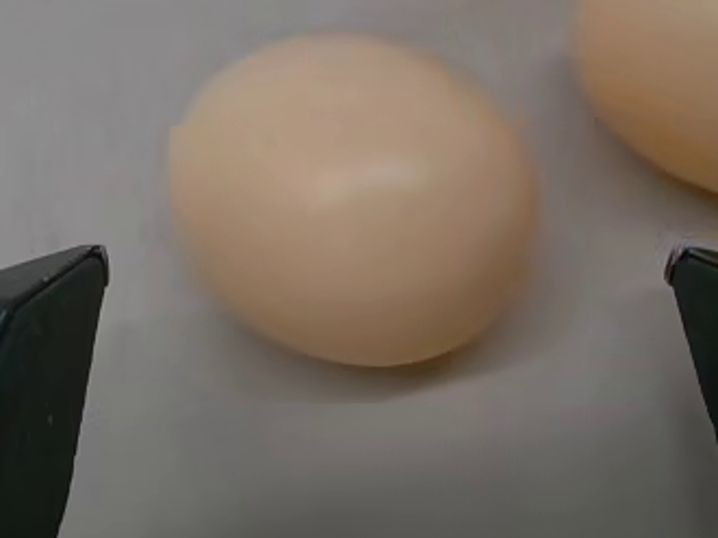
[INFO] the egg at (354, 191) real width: 42 millimeters
